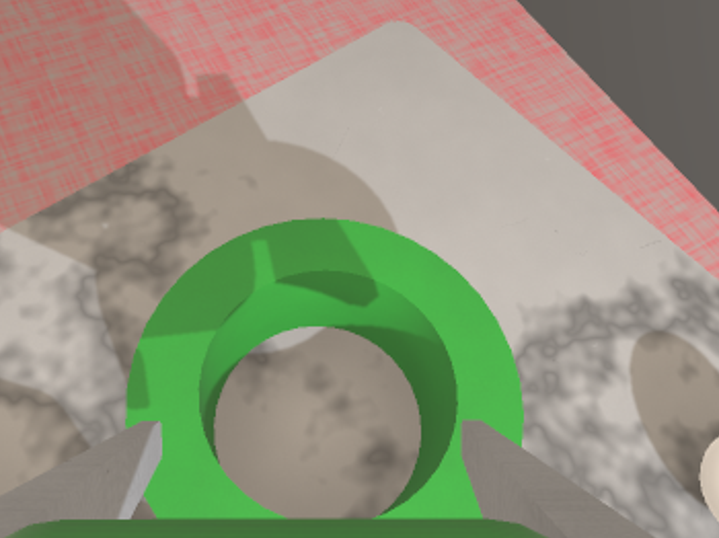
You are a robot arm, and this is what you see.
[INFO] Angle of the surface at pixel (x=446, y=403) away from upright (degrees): 0
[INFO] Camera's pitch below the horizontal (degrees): 61
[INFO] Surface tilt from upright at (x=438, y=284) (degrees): 90
